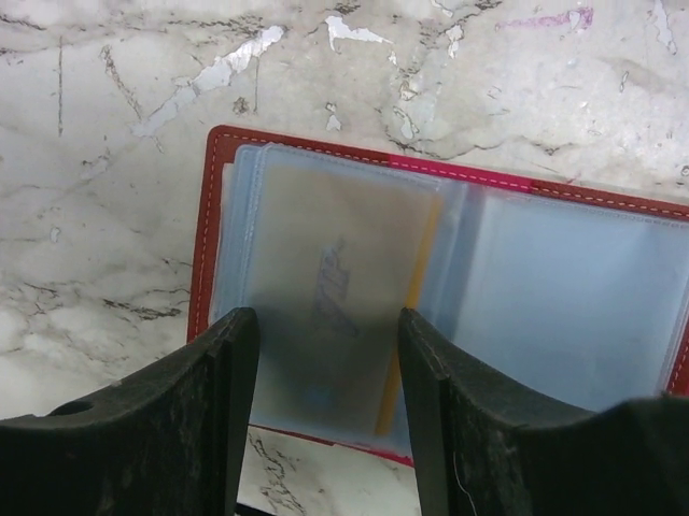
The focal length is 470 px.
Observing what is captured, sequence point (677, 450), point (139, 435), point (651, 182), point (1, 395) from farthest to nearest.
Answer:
point (1, 395) > point (651, 182) > point (139, 435) > point (677, 450)

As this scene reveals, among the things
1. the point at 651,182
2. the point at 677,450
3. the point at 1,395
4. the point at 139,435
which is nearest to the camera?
the point at 677,450

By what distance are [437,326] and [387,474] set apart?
6.1 cm

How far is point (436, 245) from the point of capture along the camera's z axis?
148 mm

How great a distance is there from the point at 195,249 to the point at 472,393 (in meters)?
0.114

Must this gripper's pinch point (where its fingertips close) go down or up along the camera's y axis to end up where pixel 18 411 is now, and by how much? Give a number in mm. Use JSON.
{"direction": "down", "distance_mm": 43}

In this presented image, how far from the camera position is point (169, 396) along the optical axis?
0.078 m

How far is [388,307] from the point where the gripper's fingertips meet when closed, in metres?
0.021

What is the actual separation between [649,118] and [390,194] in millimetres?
78

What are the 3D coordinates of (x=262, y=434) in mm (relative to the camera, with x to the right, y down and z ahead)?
(-31, 66, 174)

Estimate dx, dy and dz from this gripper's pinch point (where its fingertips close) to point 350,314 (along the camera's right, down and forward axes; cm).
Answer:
(0.8, -0.1, 0.8)

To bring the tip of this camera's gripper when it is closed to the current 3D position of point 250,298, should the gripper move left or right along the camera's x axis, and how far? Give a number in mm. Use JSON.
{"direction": "left", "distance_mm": 27}

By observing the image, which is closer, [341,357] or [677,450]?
[677,450]

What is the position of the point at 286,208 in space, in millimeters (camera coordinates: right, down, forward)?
(-19, -16, 153)

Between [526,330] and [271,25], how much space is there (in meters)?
0.125

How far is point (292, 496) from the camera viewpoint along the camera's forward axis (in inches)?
6.98

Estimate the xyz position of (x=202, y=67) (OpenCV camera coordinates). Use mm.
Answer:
(-45, -61, 149)

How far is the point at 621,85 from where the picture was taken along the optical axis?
133 mm

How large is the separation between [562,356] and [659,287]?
3.5 cm

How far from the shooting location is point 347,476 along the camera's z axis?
172 millimetres

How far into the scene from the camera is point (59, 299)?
0.175 metres

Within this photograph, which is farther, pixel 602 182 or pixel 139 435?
pixel 602 182

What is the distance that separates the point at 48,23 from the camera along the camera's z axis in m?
0.154

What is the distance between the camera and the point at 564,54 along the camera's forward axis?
0.439ft

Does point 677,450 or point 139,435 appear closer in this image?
point 677,450

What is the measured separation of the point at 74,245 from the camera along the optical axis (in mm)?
169

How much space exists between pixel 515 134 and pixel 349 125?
5.0 cm
